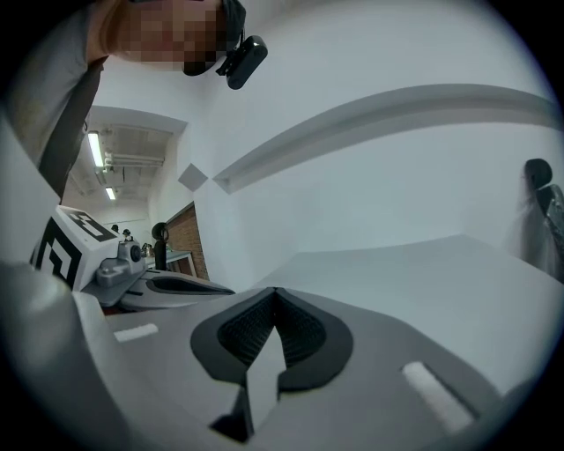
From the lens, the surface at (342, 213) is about 0.741 metres away.
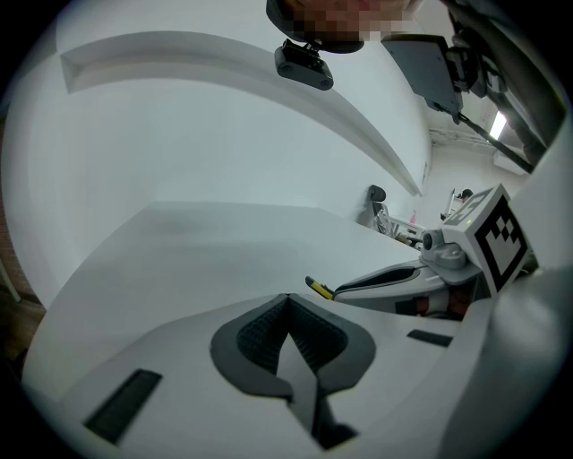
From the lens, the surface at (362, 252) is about 0.414 metres away.
